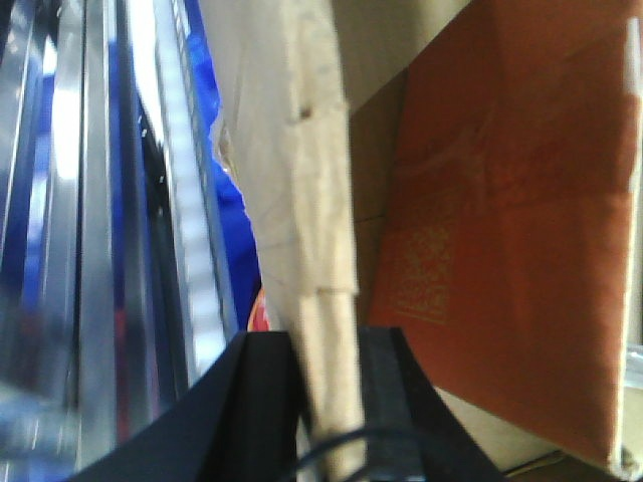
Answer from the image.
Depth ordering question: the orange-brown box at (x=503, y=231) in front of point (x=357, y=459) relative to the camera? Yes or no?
No.

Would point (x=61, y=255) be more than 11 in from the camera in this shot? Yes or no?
Yes.

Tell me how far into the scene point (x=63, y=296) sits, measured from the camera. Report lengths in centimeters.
38

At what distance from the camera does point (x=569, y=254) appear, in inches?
6

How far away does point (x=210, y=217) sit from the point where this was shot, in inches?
17

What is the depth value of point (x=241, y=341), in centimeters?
10

